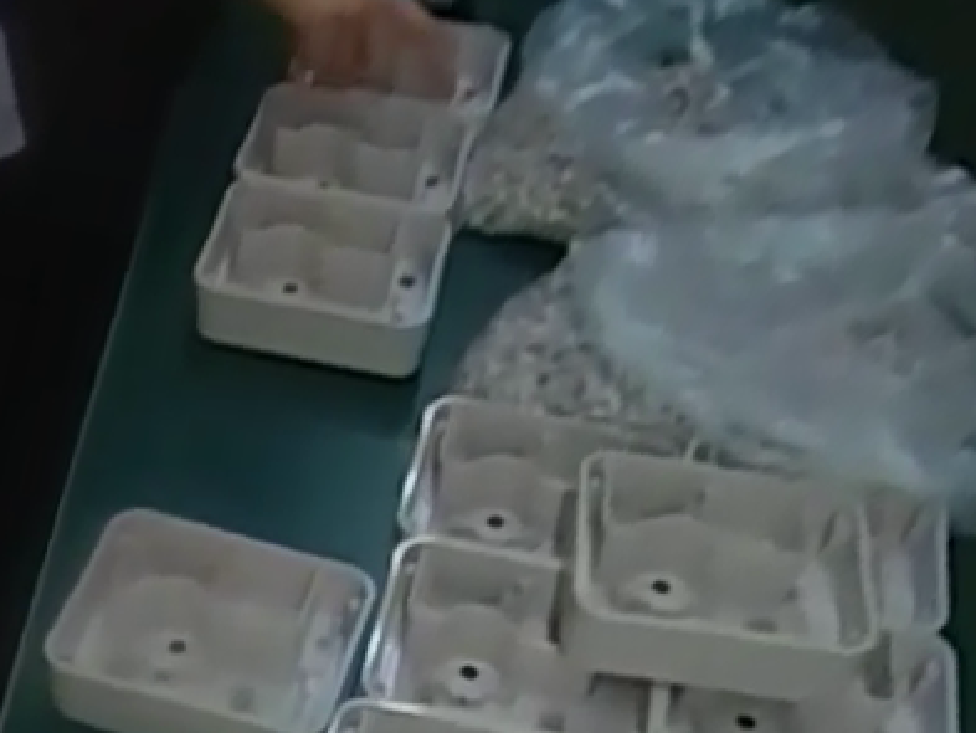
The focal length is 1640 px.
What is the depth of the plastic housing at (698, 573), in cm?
72.0
